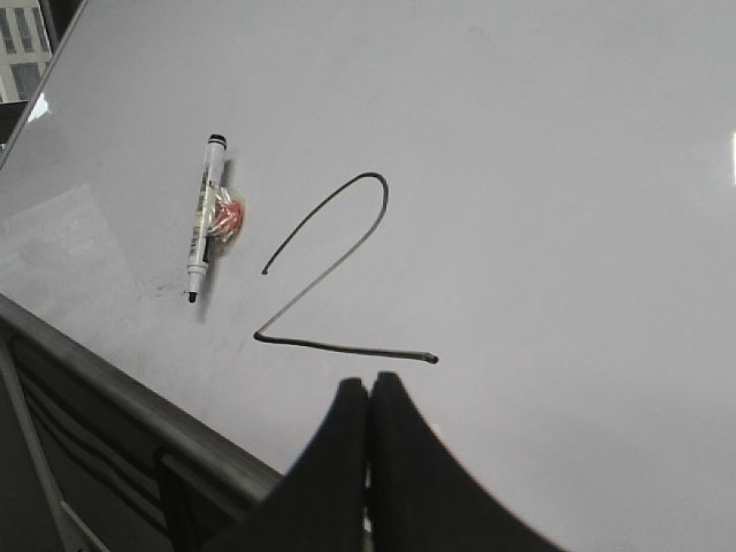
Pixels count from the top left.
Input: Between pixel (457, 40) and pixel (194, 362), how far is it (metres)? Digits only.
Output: 0.289
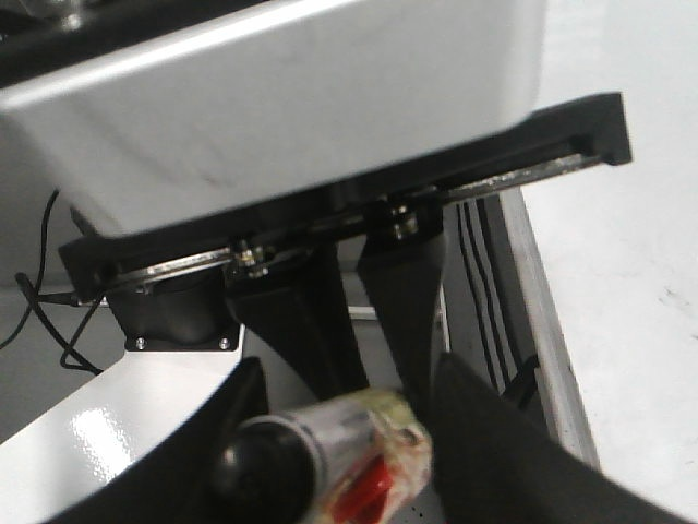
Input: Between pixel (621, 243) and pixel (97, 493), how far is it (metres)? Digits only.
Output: 0.369
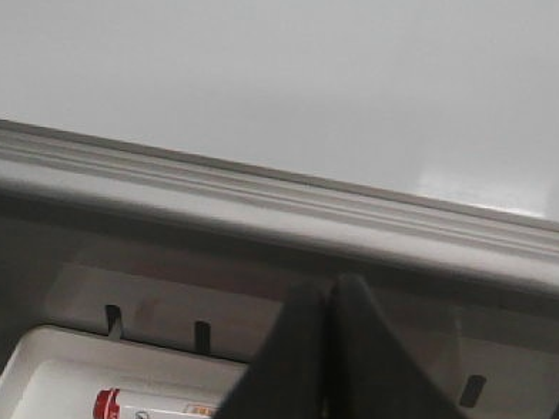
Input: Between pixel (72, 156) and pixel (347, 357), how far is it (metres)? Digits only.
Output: 0.159
